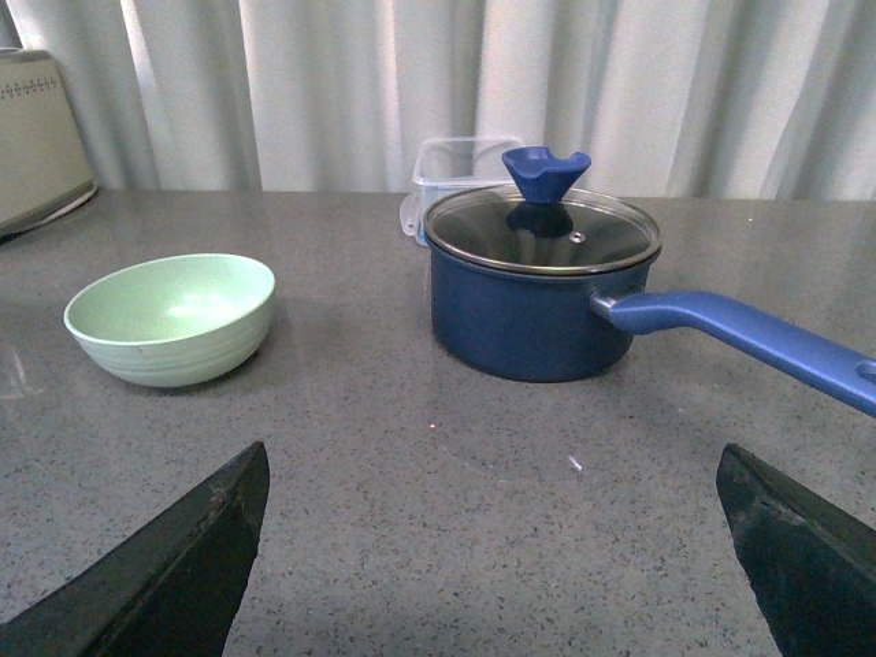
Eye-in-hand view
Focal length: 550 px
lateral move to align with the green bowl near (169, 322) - 8.8 in left
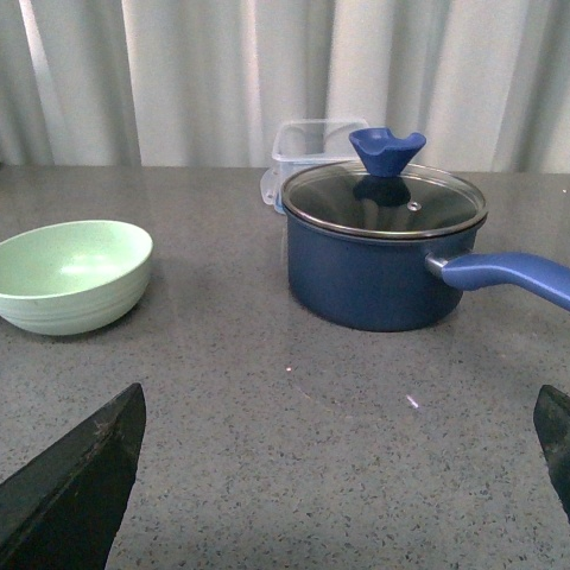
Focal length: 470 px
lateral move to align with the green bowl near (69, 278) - 8.5 in left
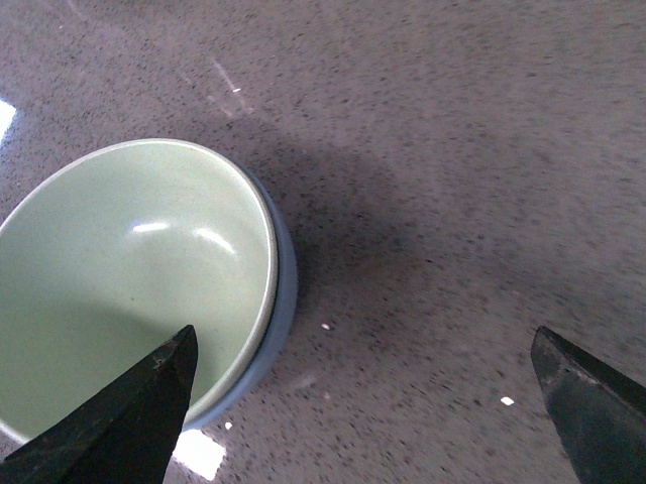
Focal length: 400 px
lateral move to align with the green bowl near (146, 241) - 4.1 in left
